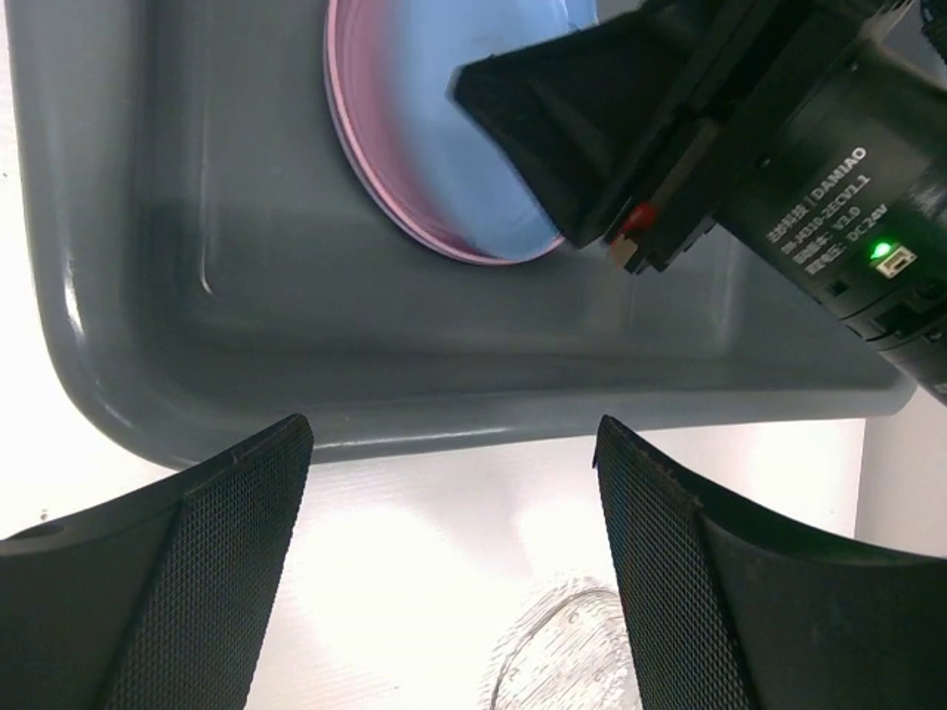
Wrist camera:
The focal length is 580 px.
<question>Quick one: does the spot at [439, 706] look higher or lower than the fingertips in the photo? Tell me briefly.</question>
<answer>In the photo, the spot at [439, 706] appears lower than the fingertips.</answer>
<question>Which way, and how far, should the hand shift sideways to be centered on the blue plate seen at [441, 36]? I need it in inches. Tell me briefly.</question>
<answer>0.5 inches left, more or less.</answer>
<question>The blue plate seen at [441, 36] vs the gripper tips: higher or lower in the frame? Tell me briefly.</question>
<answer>The blue plate seen at [441, 36] is higher in the frame.</answer>
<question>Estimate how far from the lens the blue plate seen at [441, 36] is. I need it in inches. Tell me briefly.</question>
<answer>12.6 inches.</answer>
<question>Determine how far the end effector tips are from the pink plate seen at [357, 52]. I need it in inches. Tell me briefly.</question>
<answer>9.2 inches away.</answer>
